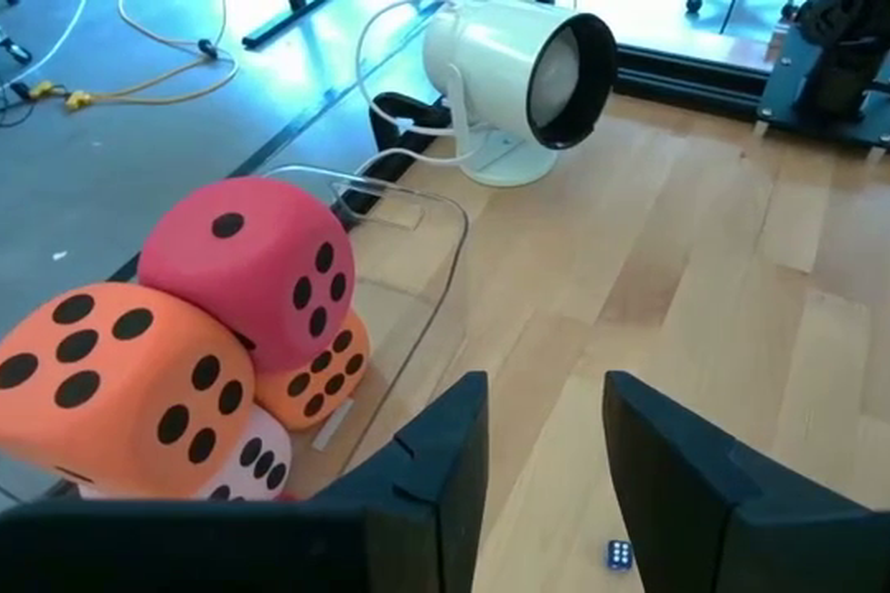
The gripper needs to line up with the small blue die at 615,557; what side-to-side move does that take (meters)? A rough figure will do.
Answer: Approximately 0.06 m to the right.
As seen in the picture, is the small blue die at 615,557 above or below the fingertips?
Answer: In the picture, the small blue die at 615,557 is below the fingertips.
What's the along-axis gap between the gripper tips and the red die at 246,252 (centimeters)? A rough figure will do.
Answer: Still 15 cm.
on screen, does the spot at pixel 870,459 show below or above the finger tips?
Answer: In the image, the spot at pixel 870,459 is below the finger tips.
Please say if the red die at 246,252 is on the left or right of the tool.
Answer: For the red die at 246,252, it's left.
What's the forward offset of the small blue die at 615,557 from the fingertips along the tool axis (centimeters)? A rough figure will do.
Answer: 14 cm along the approach axis.
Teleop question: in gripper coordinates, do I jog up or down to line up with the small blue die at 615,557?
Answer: The gripper should go down.
